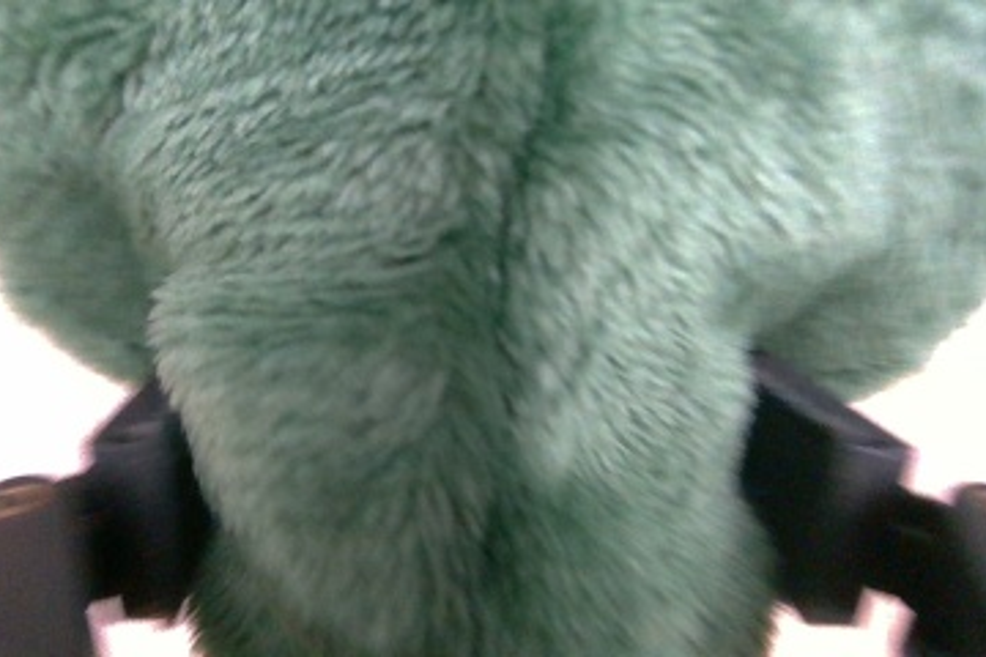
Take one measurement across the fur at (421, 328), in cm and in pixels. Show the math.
Real size ≈ 13.2 cm
Edges: (45, 328), (951, 328)
Apparent size = 951 - 45 = 906 px
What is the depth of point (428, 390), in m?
0.071
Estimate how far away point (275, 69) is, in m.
0.067
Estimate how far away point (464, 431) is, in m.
0.072
